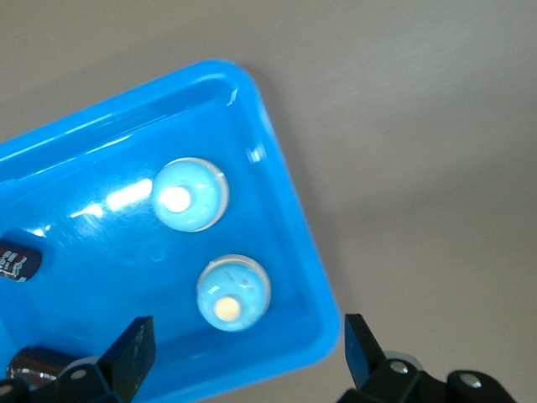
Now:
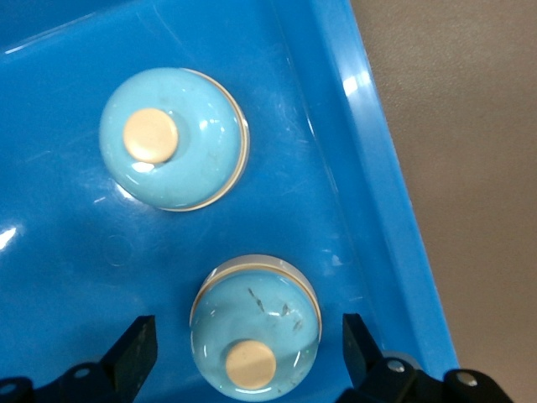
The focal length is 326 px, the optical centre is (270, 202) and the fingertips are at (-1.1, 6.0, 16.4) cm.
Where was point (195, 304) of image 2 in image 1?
[199, 279]
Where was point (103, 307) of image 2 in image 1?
[149, 283]
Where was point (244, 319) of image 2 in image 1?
[224, 287]
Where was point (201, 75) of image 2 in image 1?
[202, 164]
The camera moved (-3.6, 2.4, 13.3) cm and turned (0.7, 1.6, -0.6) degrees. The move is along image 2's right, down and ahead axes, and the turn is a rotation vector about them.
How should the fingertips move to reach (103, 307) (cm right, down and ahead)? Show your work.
Same point in image 1: (149, 283)
Lens distortion: small
Without the rotation = (149, 283) rotated by (-0.7, -1.6, 0.6) degrees = (137, 287)
Disparity in x = 137 - 103 = 34 px
Pixels from centre = 137 - 270 = -133 px
Depth = (focal length * move right - pixels from centre * move ahead) / disparity = (326 * (-3.6) - (-133) * 13.3) / 34 = (-1173.6 - (-1768.9)) / 34 = 595.3 / 34 = 17.5 cm
Right of the camera = (x - centre x) * depth / focal length = (103 - 270) * 17.5 / 326 = -9.0 cm
Down from the camera = (y - centre y) * depth / focal length = (307 - 202) * 17.5 / 326 = 5.6 cm
Offset = (right, down, depth) - fingertips = (-9.0, 5.6, 17.5) - (-1.1, 6.0, 16.4) = (-7.9, -0.4, 1.1) cm
Would closing now pinch that exact spot? no
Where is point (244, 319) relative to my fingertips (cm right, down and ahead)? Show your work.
Same point in image 1: (224, 287)
Lens distortion: small
Without the rotation = (224, 287) rotated by (-0.7, -1.6, 0.6) degrees = (214, 291)
Disparity in x = 214 - 244 = -30 px
Pixels from centre = 214 - 270 = -56 px
Depth = (focal length * move right - pixels from centre * move ahead) / disparity = (326 * (-3.6) - (-56) * 13.3) / (-30) = (-1173.6 - (-744.8)) / (-30) = -428.8 / (-30) = 14.3 cm
Right of the camera = (x - centre x) * depth / focal length = (244 - 270) * 14.3 / 326 = -1.1 cm
Down from the camera = (y - centre y) * depth / focal length = (319 - 202) * 14.3 / 326 = 5.1 cm
Offset = (right, down, depth) - fingertips = (-1.1, 5.1, 14.3) - (-1.1, 6.0, 16.4) = (0.0, -0.9, -2.1) cm
Would closing now pinch that exact spot? maybe
